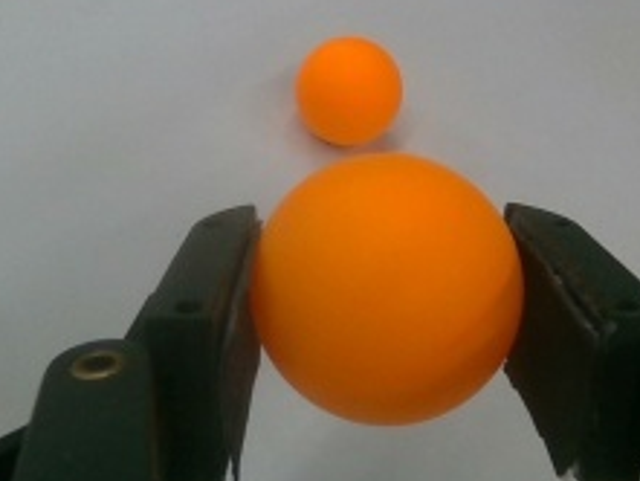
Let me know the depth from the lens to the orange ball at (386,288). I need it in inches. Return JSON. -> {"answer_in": 2.7}
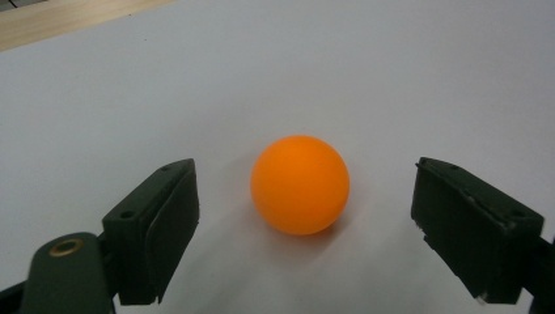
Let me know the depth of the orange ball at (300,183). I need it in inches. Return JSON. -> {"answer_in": 4.0}
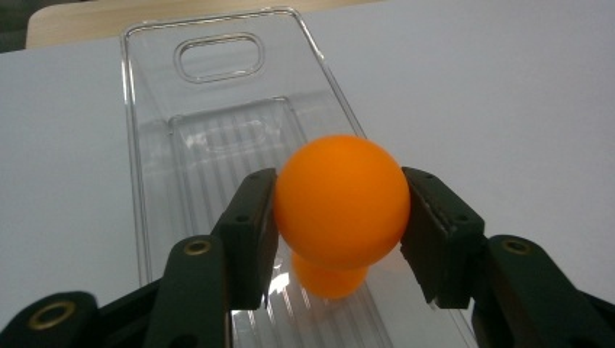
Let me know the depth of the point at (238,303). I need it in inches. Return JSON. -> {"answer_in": 2.9}
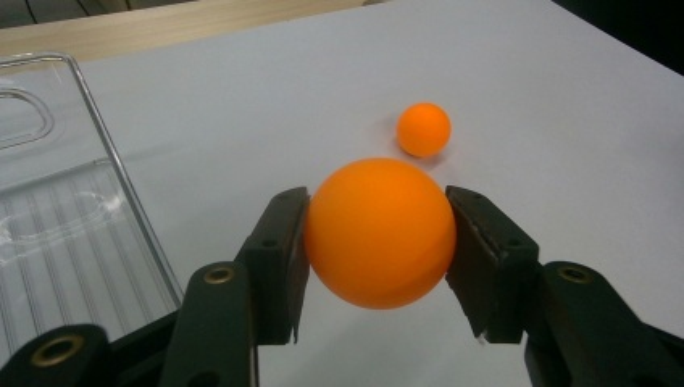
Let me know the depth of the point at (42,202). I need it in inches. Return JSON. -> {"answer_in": 7.7}
